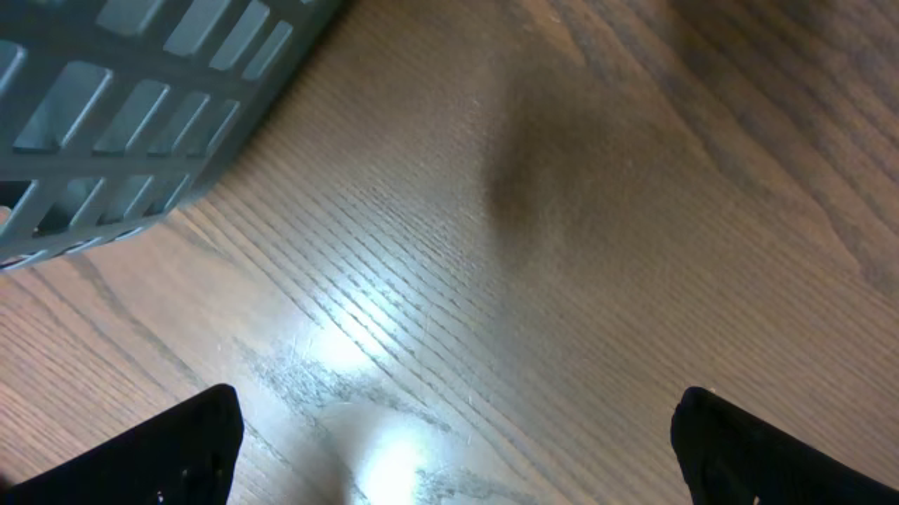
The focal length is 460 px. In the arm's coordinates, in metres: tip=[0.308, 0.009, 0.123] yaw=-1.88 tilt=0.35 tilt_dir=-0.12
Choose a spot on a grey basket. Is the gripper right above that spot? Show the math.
Grey basket: pixel (142, 79)
Where the gripper would land: (471, 291)
Offset right in the picture ≈ -0.089 m
Offset up in the picture ≈ 0.077 m
Picture right, in the arm's axes = (cos(yaw), sin(yaw)) = (cos(-1.88), sin(-1.88)) = (-0.304, -0.953)
Picture up, in the arm's axes = (-sin(yaw), cos(yaw)) = (0.953, -0.304)
Move = offset right · picture right + offset up · picture up = -0.089 · (-0.304, -0.953) + 0.077 · (0.953, -0.304) = (0.100, 0.061) m
Goal = tip + move = (0.308, 0.009) + (0.100, 0.061) = (0.408, 0.070) m
Length of the move = √(0.100² + 0.061²) = 0.117 m
Lined up (within 0.02 m)? 0.117 ≥ 0.02, so no
